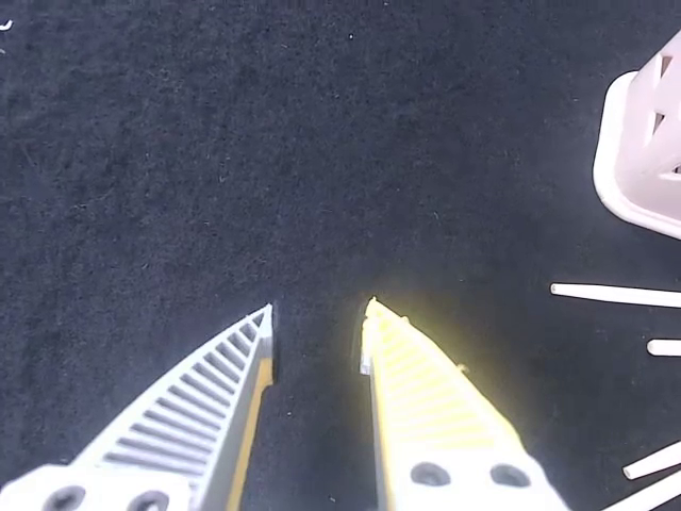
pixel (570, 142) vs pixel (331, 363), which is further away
pixel (570, 142)
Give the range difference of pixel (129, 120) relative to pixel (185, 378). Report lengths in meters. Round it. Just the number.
0.09
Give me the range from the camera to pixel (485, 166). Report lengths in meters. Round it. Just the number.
0.19
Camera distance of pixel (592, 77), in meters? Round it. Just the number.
0.21
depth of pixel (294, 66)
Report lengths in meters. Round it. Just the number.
0.20
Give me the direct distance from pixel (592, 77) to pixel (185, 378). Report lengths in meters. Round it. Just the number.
0.20
